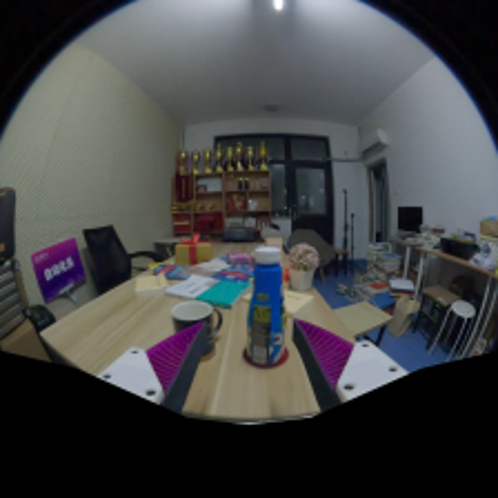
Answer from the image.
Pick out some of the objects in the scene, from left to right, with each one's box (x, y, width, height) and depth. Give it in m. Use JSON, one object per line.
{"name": "black office chair", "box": [82, 225, 83, 68], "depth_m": 1.390}
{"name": "black mug", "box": [171, 300, 51, 56], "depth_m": 0.345}
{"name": "wooden bookshelf", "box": [171, 171, 100, 65], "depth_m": 3.496}
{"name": "gold gift box", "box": [176, 242, 37, 23], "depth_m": 1.045}
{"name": "gold trophy", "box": [178, 151, 11, 25], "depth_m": 3.351}
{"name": "teal book", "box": [196, 280, 53, 29], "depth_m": 0.622}
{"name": "potted flower", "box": [289, 242, 31, 49], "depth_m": 0.636}
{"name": "black monitor", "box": [398, 207, 24, 26], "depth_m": 1.980}

